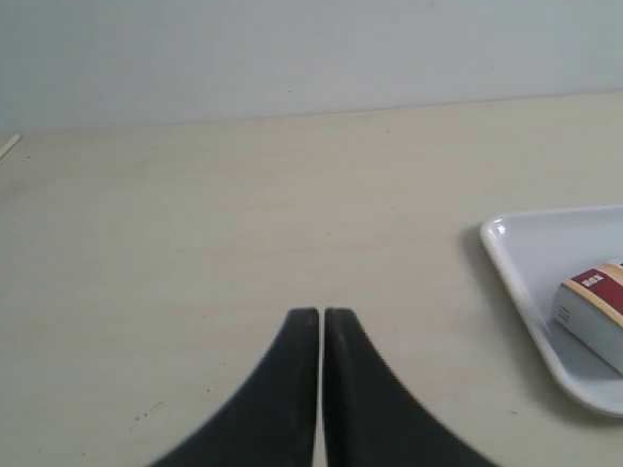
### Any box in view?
Yes.

